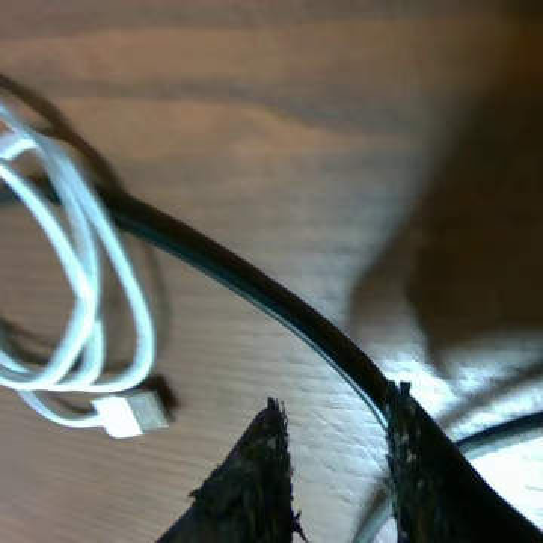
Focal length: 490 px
1. Give the horizontal offset in the image from the fingertips to the plug located at (133, 415). A rough figure will do.
left: 2 inches
